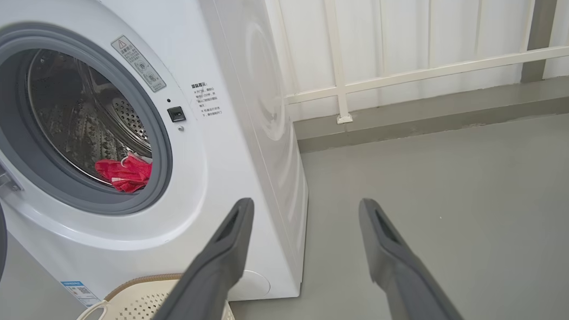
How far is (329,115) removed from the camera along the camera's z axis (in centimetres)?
140.8

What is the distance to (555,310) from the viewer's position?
407 millimetres

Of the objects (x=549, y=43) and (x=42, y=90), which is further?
(x=549, y=43)

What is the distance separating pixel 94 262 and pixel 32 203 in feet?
0.57

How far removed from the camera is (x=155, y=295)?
59.6 centimetres

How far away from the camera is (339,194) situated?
92.2cm

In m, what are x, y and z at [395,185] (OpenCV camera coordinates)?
(0.378, 0.086, 0.889)

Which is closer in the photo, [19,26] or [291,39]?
[19,26]

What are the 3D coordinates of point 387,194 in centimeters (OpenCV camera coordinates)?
(33.8, 11.5, 85.7)

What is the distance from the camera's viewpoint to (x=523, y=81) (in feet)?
4.02

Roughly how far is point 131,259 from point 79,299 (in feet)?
0.92

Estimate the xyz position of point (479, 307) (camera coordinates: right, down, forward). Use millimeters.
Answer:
(370, 278, 459)

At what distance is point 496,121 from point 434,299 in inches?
53.16

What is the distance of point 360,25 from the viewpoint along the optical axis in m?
1.20

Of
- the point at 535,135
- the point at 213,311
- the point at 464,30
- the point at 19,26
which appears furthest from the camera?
the point at 464,30

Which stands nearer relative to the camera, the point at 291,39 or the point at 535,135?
the point at 535,135

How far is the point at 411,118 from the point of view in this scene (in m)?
1.18

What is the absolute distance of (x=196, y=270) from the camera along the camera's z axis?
7.5cm

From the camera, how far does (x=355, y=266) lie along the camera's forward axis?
2.054ft

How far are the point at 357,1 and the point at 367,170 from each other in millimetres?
704

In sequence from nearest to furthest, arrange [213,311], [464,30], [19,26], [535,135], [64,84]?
[213,311], [19,26], [64,84], [535,135], [464,30]

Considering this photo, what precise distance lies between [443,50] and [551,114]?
1.666 feet

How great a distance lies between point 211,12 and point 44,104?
1.920ft
